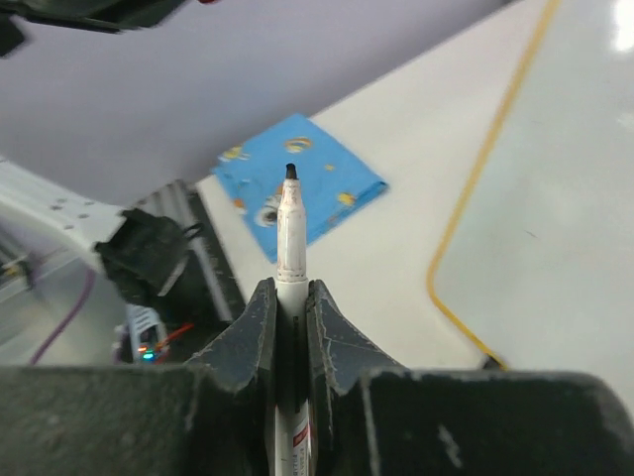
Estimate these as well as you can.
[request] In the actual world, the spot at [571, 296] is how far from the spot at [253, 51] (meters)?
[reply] Roughly 0.600 meters.
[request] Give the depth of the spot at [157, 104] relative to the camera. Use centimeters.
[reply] Roughly 68.3 centimeters.
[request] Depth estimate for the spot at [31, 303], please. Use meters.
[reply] Roughly 0.665 meters.
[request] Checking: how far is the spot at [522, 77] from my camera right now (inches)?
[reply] Roughly 12.7 inches.
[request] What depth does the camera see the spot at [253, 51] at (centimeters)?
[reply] Roughly 70.0 centimeters.
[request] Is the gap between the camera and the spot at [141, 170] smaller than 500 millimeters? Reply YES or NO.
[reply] NO.
